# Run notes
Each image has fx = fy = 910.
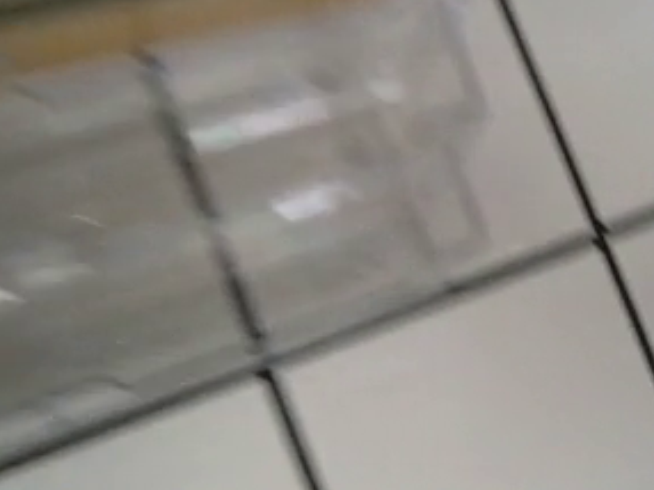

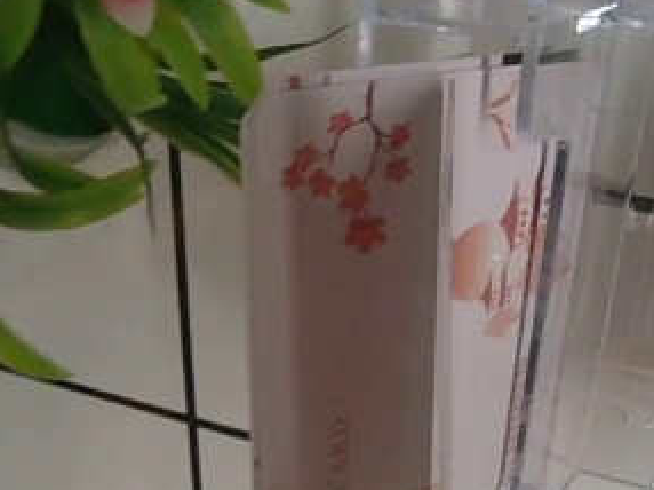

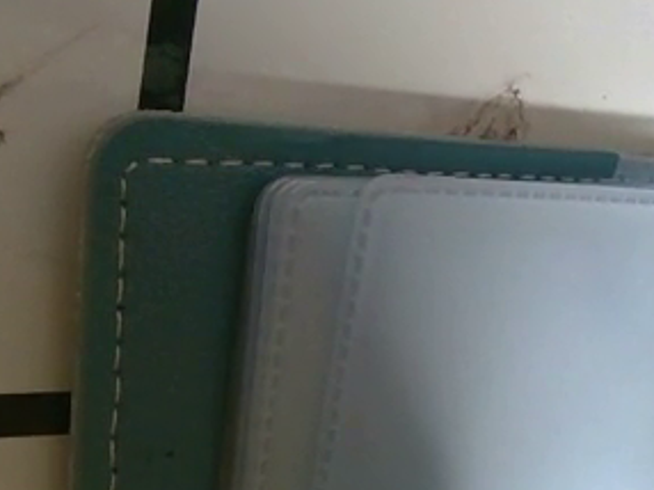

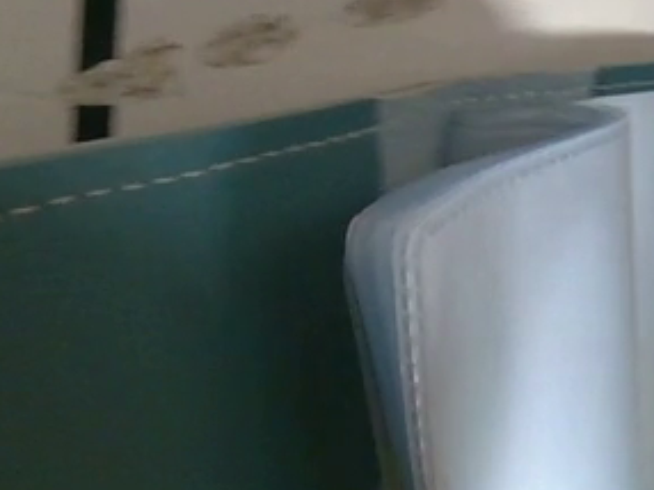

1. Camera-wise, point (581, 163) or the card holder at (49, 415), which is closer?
Of point (581, 163) and the card holder at (49, 415), the camera is closer to the card holder at (49, 415).
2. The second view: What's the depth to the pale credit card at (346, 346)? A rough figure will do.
From the lens, the pale credit card at (346, 346) is about 13 cm away.
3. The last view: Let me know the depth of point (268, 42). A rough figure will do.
The depth of point (268, 42) is 10 cm.
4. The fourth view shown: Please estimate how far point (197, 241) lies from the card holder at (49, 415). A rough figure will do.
Going straight from point (197, 241) to the card holder at (49, 415) covers 2 cm.
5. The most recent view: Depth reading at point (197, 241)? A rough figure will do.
From where the picture was taken, point (197, 241) is about 9 cm away.
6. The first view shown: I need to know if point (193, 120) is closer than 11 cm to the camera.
no
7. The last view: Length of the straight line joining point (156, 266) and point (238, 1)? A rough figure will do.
The distance from point (156, 266) to point (238, 1) is 3 cm.
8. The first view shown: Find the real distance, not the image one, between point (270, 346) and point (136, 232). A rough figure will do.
A string stretched from point (270, 346) to point (136, 232) would measure 4 cm.
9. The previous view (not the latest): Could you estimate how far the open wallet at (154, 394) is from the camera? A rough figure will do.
The open wallet at (154, 394) is at a depth of 8 cm.
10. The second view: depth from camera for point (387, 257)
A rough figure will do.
Seen from the camera, point (387, 257) lies at a depth of 12 cm.
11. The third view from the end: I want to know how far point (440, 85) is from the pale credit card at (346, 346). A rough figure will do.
The actual distance between point (440, 85) and the pale credit card at (346, 346) is close to 4 cm.
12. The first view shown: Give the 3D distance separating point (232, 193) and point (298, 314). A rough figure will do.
The straight-line distance between point (232, 193) and point (298, 314) is 3 cm.
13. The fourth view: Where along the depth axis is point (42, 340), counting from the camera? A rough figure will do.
Point (42, 340) has a depth from the camera of 8 cm.
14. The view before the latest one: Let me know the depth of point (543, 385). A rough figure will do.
The distance from the camera to point (543, 385) is 10 cm.
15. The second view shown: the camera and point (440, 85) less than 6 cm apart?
no
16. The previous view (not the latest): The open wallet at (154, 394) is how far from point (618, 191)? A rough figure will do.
The open wallet at (154, 394) lies at a distance from point (618, 191) of about 5 cm.
